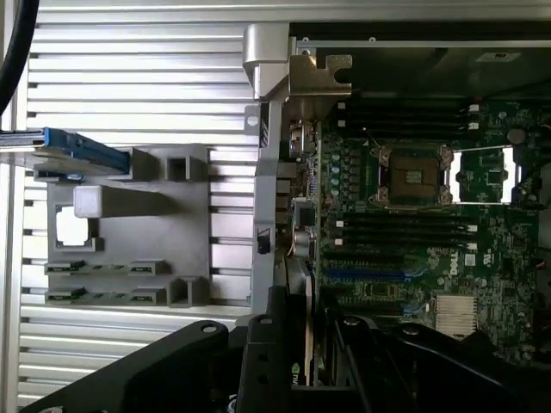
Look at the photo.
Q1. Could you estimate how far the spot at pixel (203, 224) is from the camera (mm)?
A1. 434 mm from the camera.

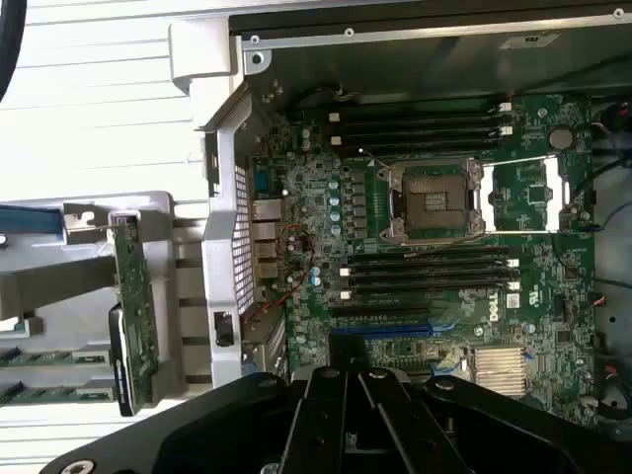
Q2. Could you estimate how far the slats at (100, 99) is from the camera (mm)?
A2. 383 mm from the camera.

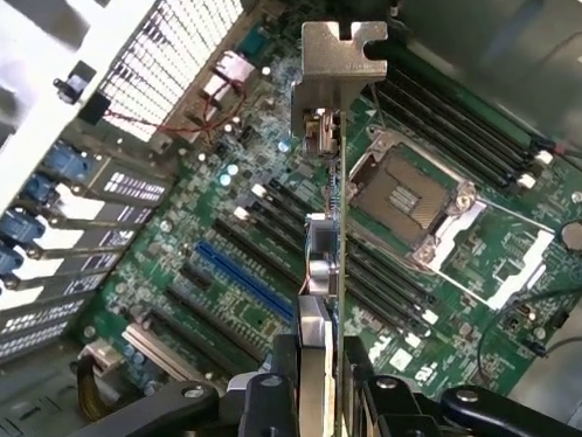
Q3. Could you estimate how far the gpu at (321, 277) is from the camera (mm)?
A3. 155 mm from the camera.

